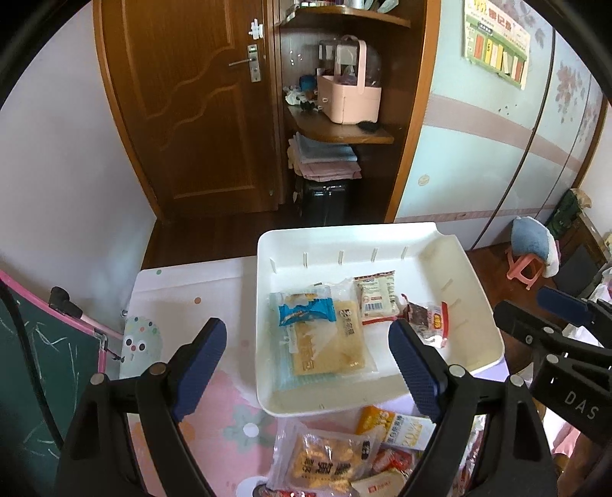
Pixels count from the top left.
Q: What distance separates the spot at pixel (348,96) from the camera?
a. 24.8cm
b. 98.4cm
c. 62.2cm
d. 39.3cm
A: c
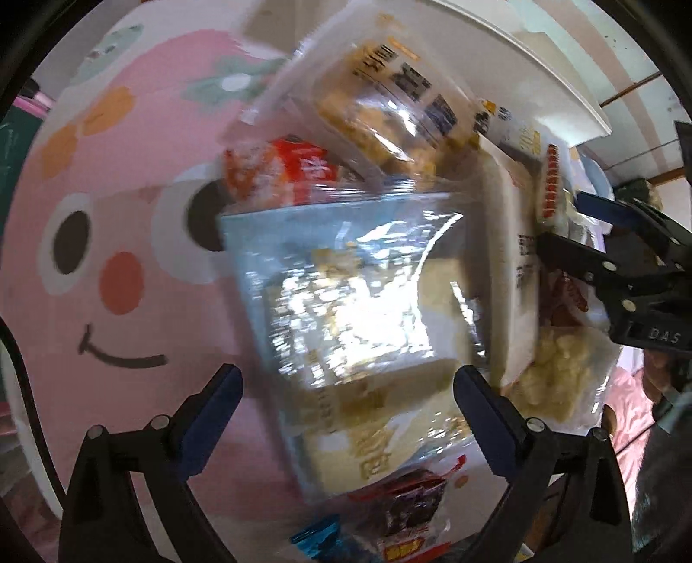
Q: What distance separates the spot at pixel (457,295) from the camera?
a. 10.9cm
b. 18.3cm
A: a
